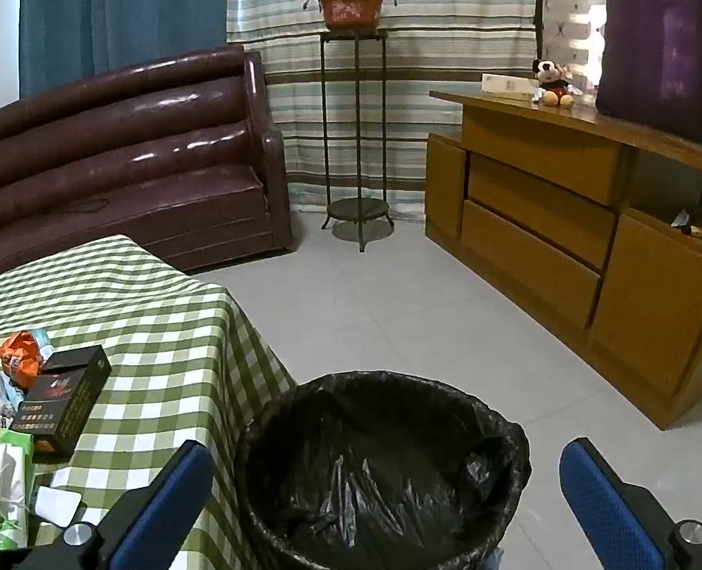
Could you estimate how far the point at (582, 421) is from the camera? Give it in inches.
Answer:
36.4 inches
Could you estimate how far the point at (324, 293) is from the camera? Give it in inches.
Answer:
61.8 inches
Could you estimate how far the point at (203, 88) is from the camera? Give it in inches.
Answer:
77.5 inches
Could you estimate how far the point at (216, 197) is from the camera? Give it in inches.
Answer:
65.2 inches
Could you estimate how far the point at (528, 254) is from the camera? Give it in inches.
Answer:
50.0 inches
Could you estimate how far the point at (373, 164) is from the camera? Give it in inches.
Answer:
80.2 inches
